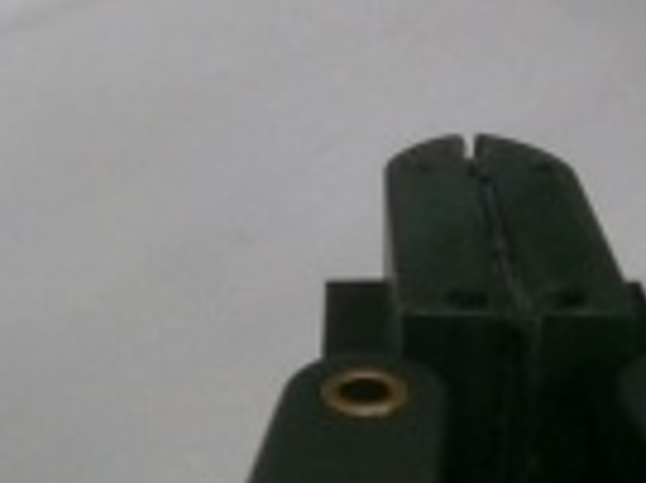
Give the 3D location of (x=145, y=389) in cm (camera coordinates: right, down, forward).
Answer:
(-2.7, 2.3, 16.4)

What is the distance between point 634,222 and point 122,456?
11.0 cm

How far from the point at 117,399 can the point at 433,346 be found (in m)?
0.093

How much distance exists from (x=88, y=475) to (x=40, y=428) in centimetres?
1.1

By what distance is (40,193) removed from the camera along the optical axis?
186mm

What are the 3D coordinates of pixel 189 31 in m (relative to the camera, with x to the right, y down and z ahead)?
(-0.029, -0.046, 0.224)

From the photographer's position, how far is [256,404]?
165 millimetres

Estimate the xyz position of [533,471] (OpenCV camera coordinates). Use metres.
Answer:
(0.016, 0.017, 0.077)

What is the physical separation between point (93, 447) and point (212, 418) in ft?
0.060

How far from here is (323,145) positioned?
0.207 meters

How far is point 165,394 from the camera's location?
0.163 metres

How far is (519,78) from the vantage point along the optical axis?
232mm

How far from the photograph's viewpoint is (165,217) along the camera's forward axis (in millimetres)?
188

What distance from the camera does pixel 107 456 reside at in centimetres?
15.5

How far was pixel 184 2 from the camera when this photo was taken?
0.757ft

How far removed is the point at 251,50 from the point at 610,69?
0.278ft

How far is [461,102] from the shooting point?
22.2 cm
